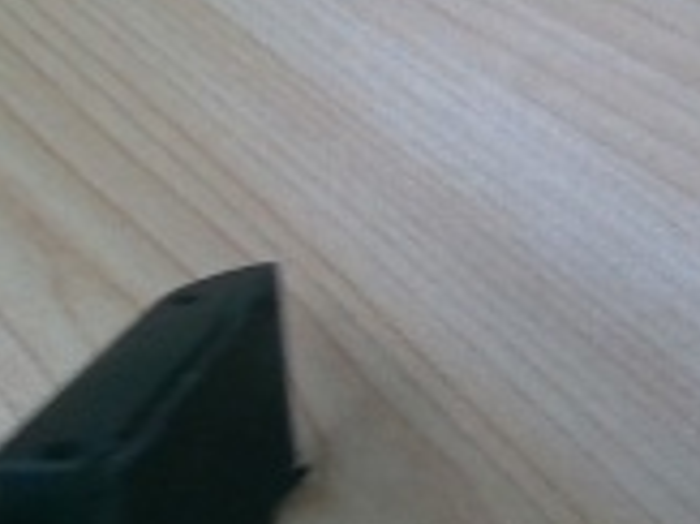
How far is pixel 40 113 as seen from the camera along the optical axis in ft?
0.452

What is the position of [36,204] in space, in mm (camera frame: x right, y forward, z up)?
(-39, 131, 8)

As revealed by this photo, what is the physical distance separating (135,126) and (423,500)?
65 millimetres

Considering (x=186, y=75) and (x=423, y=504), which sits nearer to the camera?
(x=423, y=504)

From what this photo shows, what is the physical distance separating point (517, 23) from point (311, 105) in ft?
0.101

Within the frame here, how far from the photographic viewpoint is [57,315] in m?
0.122

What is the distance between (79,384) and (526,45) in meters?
0.079

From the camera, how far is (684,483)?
9.6 cm

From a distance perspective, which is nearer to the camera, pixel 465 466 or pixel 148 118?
pixel 465 466

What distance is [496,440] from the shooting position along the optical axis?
103mm

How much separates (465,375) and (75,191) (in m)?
0.058

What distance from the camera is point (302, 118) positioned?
12.9cm

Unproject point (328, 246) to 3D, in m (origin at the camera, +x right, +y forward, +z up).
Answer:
(-0.002, 0.119, 0.002)

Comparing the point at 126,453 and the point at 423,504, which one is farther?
the point at 423,504

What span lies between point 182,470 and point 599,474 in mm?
48

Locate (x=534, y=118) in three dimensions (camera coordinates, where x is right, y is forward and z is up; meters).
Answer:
(0.024, 0.121, 0.019)

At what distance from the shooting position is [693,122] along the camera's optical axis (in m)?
0.116

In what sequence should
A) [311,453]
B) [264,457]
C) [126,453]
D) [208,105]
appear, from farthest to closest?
[208,105]
[311,453]
[264,457]
[126,453]

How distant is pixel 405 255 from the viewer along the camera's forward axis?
0.116 metres

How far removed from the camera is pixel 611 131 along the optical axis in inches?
4.64

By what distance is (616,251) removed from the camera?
11.0 cm

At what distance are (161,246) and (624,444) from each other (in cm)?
6.2

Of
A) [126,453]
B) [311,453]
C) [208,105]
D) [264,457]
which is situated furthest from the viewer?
[208,105]
